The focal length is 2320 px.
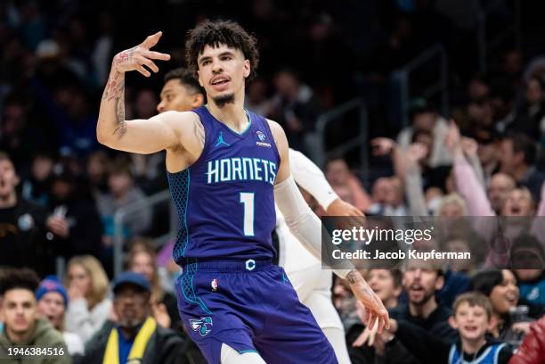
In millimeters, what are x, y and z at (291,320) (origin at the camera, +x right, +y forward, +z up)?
(100, 12044, -720)

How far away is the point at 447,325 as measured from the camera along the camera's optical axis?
17.1 meters

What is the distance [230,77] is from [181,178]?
0.65 metres

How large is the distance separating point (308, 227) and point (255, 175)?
1046 millimetres

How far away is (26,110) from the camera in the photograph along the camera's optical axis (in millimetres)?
29173

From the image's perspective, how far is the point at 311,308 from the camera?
1500 centimetres

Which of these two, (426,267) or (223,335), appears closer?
(223,335)

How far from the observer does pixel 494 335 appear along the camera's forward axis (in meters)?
16.5

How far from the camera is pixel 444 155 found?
24430 millimetres

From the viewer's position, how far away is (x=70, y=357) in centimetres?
1711

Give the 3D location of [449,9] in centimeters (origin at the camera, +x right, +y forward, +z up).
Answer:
(219, 2876, 214)

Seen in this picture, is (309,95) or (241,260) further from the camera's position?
(309,95)

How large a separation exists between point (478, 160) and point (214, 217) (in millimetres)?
10562

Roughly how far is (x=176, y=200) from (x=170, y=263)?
11.2 meters

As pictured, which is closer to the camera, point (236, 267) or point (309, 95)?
point (236, 267)

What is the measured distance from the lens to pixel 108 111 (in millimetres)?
11434

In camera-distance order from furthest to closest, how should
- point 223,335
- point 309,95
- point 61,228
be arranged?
1. point 309,95
2. point 61,228
3. point 223,335

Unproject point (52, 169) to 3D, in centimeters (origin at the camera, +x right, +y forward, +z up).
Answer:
(-250, 2633, 14)

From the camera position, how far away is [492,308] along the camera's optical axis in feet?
55.4

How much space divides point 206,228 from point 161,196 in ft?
43.6

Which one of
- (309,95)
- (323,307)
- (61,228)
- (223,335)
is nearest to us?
(223,335)

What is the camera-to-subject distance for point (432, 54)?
28623 millimetres

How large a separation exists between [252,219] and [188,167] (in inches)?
16.9
